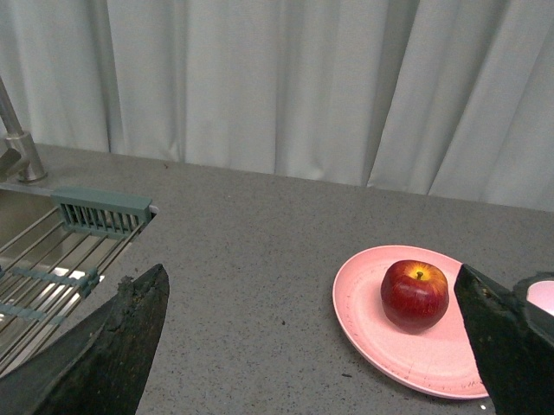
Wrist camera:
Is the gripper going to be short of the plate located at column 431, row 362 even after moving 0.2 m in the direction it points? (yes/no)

No

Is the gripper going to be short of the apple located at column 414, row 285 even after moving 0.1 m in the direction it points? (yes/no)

Yes

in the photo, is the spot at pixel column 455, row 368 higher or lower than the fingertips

Lower

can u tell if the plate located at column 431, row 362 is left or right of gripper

Right

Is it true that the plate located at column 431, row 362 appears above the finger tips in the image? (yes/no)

No

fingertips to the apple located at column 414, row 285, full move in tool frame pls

Right by 0.146 m / down by 0.200 m / forward by 0.217 m

